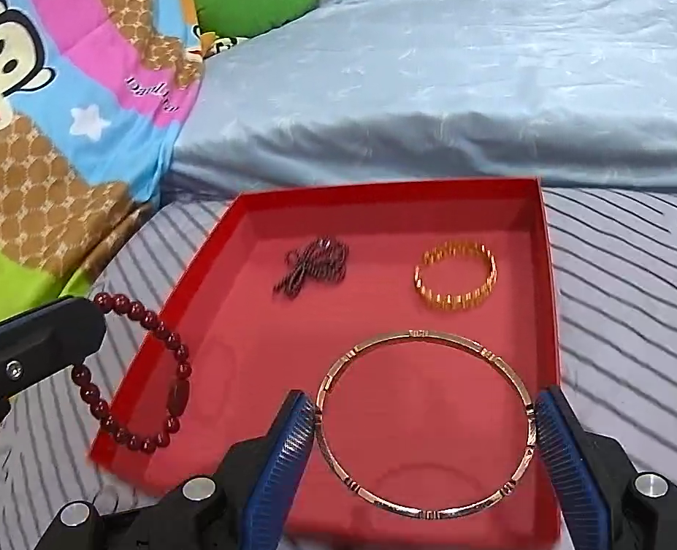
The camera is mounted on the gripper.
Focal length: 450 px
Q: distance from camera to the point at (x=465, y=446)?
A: 21.5 centimeters
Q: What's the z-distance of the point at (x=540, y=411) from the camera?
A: 10.6 centimeters
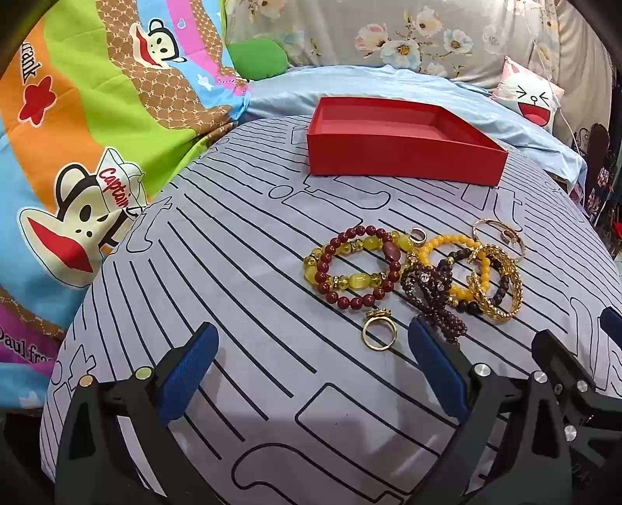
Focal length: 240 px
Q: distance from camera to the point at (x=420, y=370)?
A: 11.1 centimeters
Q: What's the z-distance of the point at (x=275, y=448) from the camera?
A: 8.8 centimeters
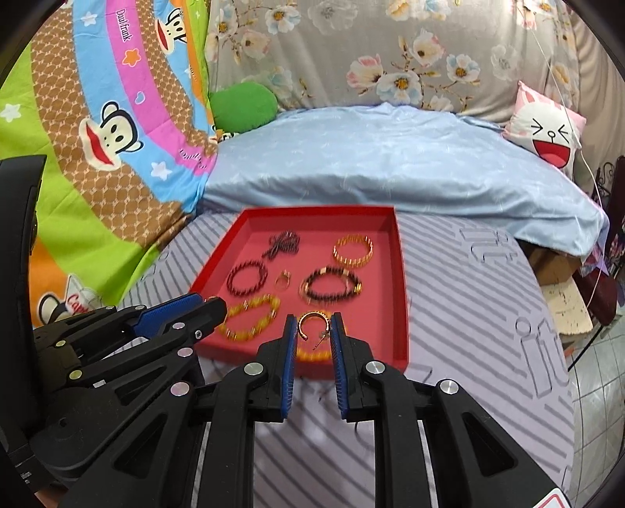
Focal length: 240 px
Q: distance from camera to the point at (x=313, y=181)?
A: 48.7 centimeters
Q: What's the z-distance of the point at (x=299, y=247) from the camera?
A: 36.7 centimeters
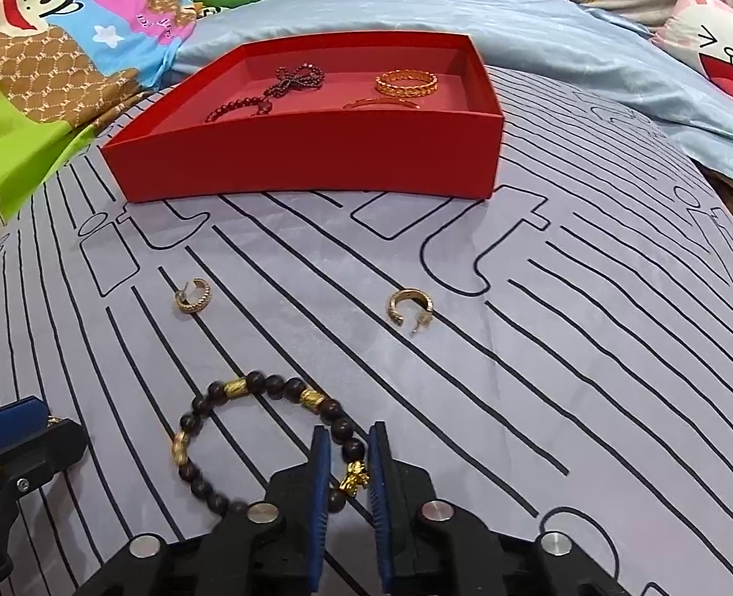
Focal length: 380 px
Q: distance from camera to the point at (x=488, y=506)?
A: 10.5 centimeters
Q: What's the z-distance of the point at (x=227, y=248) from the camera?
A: 18.9 centimeters
